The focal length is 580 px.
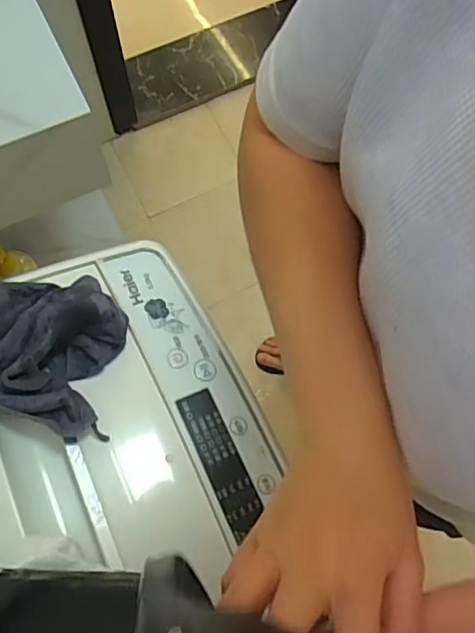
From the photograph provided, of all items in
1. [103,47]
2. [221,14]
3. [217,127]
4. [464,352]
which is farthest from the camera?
[221,14]

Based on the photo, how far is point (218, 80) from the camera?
1705mm

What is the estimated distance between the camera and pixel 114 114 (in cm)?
155.2

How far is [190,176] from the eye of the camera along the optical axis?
162.1 centimetres

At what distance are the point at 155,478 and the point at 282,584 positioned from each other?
2.394 feet

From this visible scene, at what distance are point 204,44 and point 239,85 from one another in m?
0.177

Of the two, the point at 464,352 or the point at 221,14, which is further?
the point at 221,14

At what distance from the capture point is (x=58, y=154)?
65.4 centimetres

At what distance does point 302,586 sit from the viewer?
0.964 feet

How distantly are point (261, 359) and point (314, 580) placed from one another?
1122mm

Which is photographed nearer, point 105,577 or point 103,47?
point 105,577

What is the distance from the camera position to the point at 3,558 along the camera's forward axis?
0.468 metres

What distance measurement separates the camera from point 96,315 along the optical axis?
20.04 inches

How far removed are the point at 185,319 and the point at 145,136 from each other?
1.196m

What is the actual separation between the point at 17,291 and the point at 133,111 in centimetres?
120.3

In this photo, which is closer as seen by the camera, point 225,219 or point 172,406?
point 172,406

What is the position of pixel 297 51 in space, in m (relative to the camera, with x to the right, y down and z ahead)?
(0.033, -0.146, 0.306)

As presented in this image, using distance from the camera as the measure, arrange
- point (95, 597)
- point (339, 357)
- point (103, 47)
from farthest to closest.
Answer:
point (103, 47), point (95, 597), point (339, 357)

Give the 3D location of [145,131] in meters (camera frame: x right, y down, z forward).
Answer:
(-0.269, -0.540, 1.634)

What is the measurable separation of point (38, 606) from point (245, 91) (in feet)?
5.086

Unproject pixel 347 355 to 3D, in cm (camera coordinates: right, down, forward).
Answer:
(6.5, 2.2, 34.8)

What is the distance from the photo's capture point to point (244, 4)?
2.173 m

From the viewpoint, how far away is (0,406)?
49.1cm
